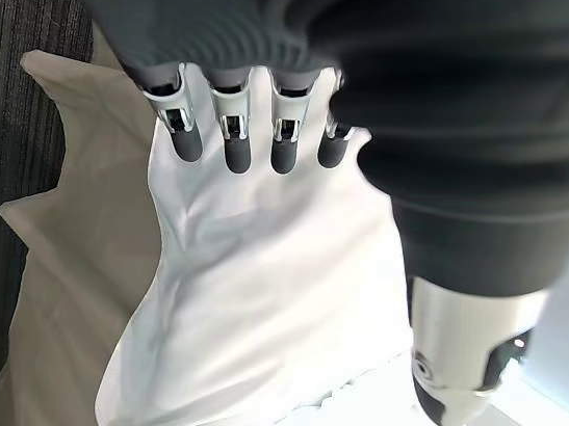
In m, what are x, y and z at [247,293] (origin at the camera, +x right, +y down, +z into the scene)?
(-0.029, 0.062, 0.244)

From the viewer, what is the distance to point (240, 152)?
175mm

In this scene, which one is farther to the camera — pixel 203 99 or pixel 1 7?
pixel 1 7

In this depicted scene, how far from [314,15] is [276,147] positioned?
11.6 cm

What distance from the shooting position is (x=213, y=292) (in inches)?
9.46

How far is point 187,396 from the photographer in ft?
0.820

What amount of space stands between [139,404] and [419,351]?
259 mm

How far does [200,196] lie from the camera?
9.20 inches

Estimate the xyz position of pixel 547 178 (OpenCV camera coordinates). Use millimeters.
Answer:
(40, -5, 50)

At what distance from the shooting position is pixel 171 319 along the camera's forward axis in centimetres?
24.3

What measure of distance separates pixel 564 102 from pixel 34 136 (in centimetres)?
81.4

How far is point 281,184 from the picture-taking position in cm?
24.0

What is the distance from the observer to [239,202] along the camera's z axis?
0.777 feet

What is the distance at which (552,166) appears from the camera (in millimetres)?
50

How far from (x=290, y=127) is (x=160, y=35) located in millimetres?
91

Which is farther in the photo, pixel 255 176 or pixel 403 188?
pixel 255 176

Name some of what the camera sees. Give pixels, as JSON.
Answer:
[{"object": "overhanging cloth", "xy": [256, 312]}]

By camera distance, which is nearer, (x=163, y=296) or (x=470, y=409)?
(x=470, y=409)
